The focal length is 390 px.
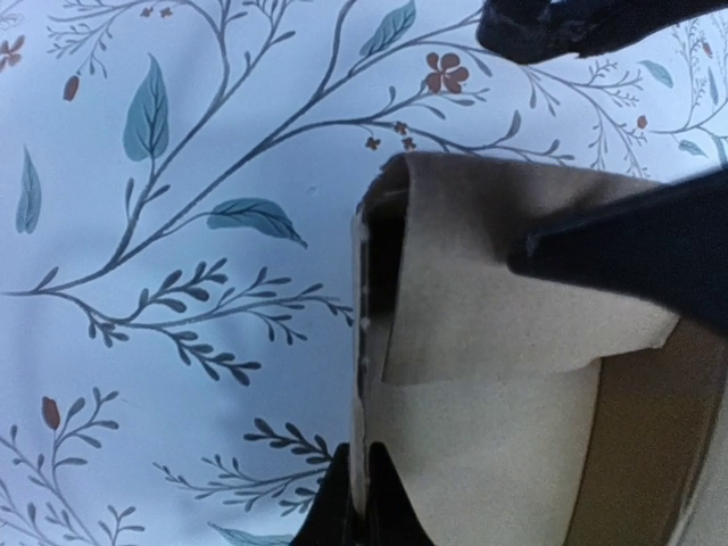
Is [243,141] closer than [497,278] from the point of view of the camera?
No

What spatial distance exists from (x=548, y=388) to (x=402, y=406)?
1.83 inches

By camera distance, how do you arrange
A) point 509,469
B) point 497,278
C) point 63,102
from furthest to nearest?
point 509,469 > point 63,102 > point 497,278

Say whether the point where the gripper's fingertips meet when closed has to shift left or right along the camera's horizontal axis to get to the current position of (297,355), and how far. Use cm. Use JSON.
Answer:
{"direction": "left", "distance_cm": 1.8}

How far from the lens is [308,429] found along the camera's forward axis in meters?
0.11

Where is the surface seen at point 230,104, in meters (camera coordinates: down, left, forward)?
(-0.045, 0.036, 0.096)

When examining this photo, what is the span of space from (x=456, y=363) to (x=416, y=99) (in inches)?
2.95

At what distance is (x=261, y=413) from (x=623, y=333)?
3.96 inches

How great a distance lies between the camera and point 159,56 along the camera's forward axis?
0.09 meters

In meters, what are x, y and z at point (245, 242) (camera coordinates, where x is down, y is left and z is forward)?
(-0.007, 0.031, 0.100)

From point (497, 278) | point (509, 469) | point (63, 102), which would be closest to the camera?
point (497, 278)

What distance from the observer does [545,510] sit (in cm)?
11.4

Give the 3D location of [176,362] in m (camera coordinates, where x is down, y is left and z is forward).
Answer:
(0.026, 0.051, 0.098)

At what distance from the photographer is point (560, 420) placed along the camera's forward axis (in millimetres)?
109

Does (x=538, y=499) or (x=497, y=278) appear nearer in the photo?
(x=497, y=278)

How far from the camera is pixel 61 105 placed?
0.280ft

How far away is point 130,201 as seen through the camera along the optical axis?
0.304 ft

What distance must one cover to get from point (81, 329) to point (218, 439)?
0.05 m

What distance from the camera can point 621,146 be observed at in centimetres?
12.2

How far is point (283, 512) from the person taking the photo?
10.6cm

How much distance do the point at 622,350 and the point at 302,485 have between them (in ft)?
0.33

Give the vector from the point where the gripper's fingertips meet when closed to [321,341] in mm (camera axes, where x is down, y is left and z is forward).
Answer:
(-32, 11, 12)

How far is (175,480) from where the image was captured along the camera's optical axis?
0.10 metres

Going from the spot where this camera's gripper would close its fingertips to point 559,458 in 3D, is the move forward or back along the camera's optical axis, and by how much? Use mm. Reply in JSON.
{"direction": "forward", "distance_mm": 19}

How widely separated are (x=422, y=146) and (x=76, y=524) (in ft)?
0.58

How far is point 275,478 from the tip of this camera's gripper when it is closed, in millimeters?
31

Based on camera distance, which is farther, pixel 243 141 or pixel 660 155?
pixel 660 155
